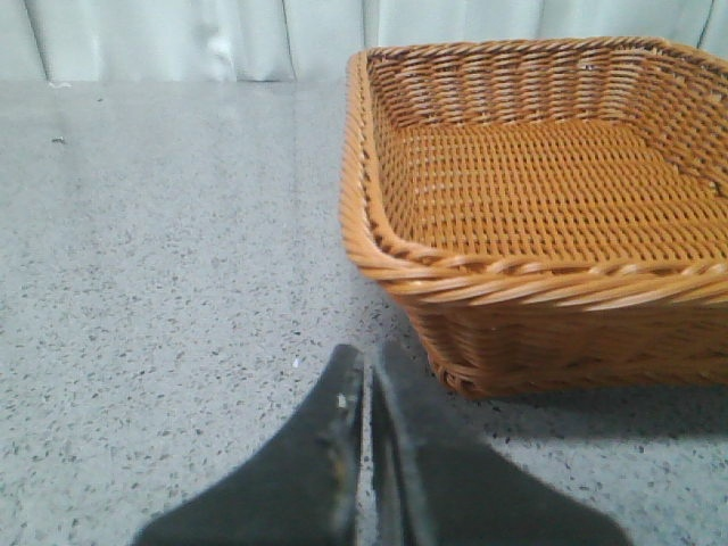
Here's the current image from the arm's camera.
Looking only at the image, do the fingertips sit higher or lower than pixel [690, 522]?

higher

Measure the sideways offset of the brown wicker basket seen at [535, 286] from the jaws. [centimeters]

right 4.5

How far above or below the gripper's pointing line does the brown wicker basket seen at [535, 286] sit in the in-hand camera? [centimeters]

up 1.2

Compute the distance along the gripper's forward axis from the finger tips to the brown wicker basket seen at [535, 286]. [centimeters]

3.5

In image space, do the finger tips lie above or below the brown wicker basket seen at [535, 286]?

below

